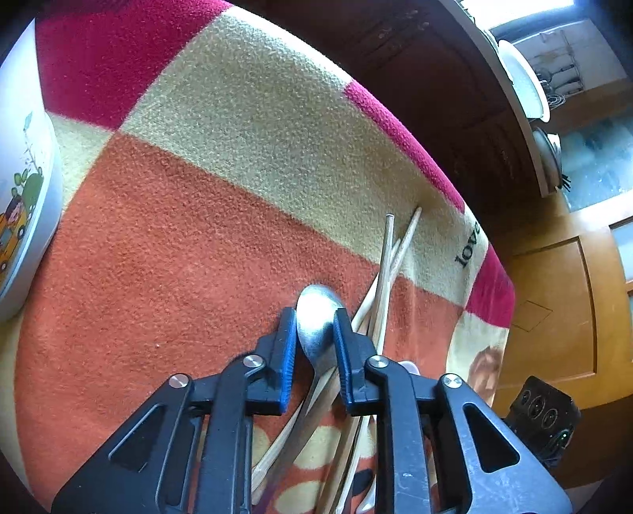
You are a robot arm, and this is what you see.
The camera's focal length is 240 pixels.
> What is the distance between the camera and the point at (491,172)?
747 mm
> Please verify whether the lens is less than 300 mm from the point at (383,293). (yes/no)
yes
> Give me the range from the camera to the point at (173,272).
94 mm
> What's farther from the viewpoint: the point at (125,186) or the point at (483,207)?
the point at (483,207)
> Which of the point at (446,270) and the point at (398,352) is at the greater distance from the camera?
the point at (446,270)
